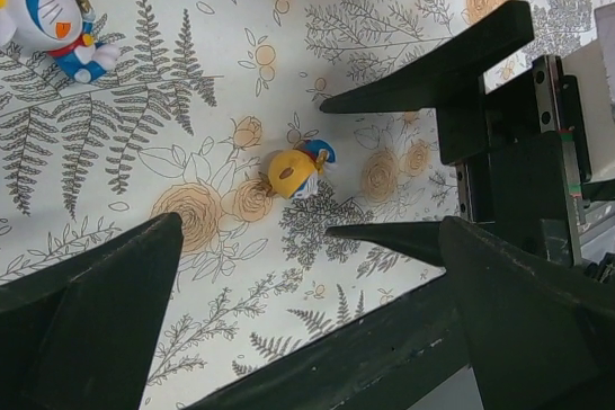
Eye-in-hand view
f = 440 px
[request] Which has less clearance from the photo's bottom edge, the yellow-hooded Doraemon located at column 294, row 169 or the white horned toy figurine located at column 42, row 11?
[reply] the yellow-hooded Doraemon
[request] Within the frame, could more equal-width items be lined up side by side to the right of the white horned toy figurine located at column 42, row 11 than to its left?
[reply] yes
[request] If the image were rotated 90 degrees counterclockwise, would the yellow-hooded Doraemon located at column 294, row 169 be above or below the white horned toy figurine located at column 42, row 11?
[reply] above
[request] If this scene were split into depth-ordered layers for compositing, would the layer for the yellow-hooded Doraemon located at column 294, row 169 sit above the layer for the white horned toy figurine located at column 42, row 11?
[reply] no
